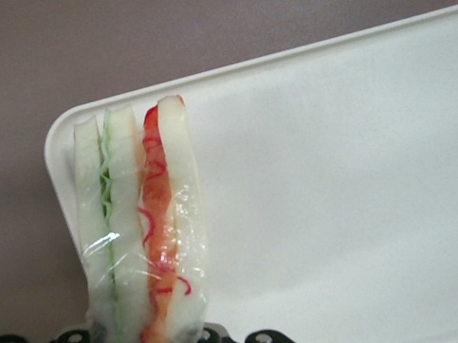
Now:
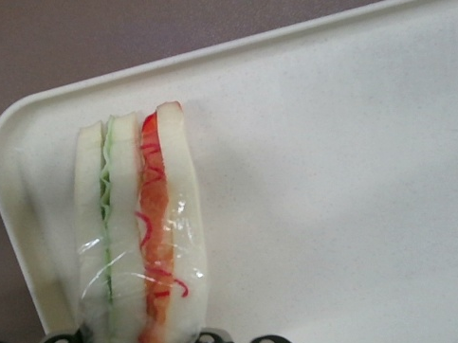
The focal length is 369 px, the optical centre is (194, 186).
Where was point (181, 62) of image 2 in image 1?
[181, 81]
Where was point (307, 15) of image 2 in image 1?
[272, 45]
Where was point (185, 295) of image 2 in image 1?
moved
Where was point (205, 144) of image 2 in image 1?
[200, 140]
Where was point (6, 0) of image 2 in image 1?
[54, 41]
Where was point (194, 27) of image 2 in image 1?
[190, 55]
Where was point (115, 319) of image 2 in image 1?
moved
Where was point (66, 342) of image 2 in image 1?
on the gripper
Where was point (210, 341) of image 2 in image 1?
on the gripper
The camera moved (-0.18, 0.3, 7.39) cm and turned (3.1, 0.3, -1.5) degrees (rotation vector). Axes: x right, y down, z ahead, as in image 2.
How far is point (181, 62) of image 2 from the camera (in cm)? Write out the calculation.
In image 1: (181, 81)
Lens distortion: small
Corrected for the turn = (181, 81) rotated by (-3.1, -0.3, 1.5) degrees = (182, 102)
Parallax in y = 102 - 62 = 40 px
Pixels from centre = 102 - 186 = -84 px
Depth = (focal length · move down - pixels from centre · move ahead) / parallax = (369 · 0.3 - (-84) · 7.39) / 40 = (110.7 - (-620.76)) / 40 = 731.46 / 40 = 18.3 cm
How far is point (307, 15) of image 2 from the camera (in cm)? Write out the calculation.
In image 1: (272, 45)
Lens distortion: small
Corrected for the turn = (272, 45) rotated by (-3.1, -0.3, 1.5) degrees = (272, 70)
Parallax in y = 70 - 15 = 55 px
Pixels from centre = 70 - 186 = -116 px
Depth = (focal length · move down - pixels from centre · move ahead) / parallax = (369 · 0.3 - (-116) · 7.39) / 55 = (110.7 - (-857.24)) / 55 = 967.94 / 55 = 17.6 cm
